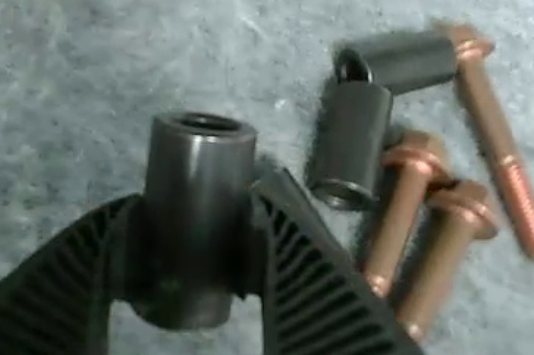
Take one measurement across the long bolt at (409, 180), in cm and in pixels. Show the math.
Physical span ≈ 4.1 cm
Opposite edges: (367, 259), (434, 136)
Span in the image = √((434 − 367)² + (259 − 136)²) = 140 px
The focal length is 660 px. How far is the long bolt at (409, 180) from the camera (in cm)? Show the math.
Depth = focal length × physical span / span in the image = 660 × 4.1 / 140 = 19.3 cm
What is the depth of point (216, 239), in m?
0.116
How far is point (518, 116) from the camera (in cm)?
22.2
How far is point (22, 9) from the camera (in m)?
0.195
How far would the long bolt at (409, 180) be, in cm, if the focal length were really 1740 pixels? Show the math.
Depth = focal length × physical span / span in the image = 1740 × 4.1 / 140 = 51.0 cm
